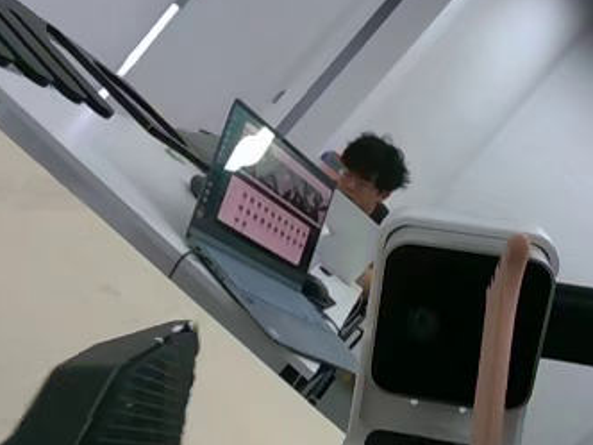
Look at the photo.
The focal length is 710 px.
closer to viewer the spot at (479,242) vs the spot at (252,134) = The spot at (479,242)
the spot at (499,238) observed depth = 165 millimetres
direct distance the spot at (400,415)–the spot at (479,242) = 49 millimetres
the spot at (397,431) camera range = 175 millimetres
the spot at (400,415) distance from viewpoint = 177 millimetres
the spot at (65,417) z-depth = 69 millimetres
